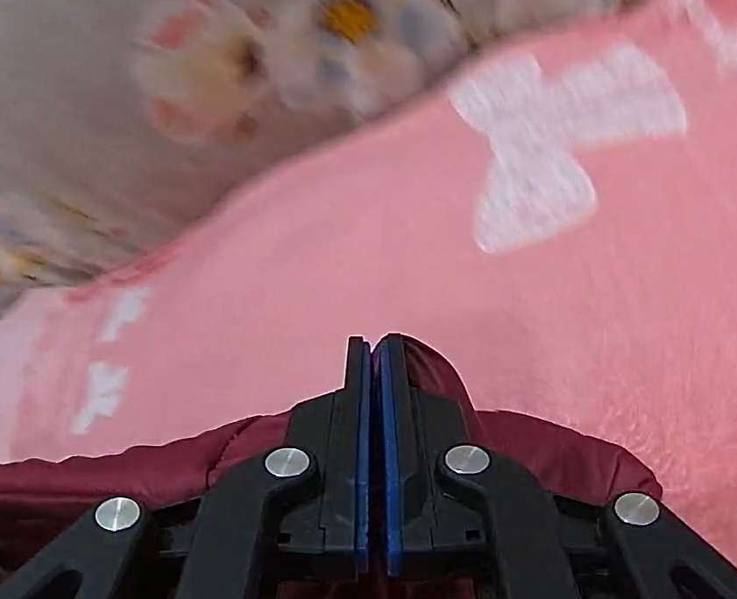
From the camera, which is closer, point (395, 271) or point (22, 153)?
point (395, 271)

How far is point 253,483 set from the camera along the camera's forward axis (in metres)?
0.076

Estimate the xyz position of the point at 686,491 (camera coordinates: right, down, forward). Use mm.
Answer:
(154, 101, 223)

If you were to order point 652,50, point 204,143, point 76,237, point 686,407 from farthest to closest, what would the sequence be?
point 76,237 > point 204,143 > point 652,50 > point 686,407

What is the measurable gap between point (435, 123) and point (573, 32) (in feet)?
0.625

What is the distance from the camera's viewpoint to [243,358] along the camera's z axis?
0.529 meters

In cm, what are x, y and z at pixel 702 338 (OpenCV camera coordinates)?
(18.8, 2.8, 26.7)

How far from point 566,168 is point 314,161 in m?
0.334

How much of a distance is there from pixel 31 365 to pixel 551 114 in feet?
2.554

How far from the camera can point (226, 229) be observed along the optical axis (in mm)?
669

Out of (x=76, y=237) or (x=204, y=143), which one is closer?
(x=204, y=143)

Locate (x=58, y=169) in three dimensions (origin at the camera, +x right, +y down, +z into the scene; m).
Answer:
(-0.414, -0.159, 0.621)

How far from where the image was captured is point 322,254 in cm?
53.6

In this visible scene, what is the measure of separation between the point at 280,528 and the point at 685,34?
1.853ft

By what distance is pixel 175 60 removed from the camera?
1.701 feet

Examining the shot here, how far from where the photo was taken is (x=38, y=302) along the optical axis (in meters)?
0.803

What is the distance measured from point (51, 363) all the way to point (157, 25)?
20.22 inches

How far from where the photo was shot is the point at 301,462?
0.266 ft

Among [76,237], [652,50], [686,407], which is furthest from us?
[76,237]

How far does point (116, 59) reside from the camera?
50.6 centimetres

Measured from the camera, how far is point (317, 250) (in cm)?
54.4

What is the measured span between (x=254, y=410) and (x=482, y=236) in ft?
0.816
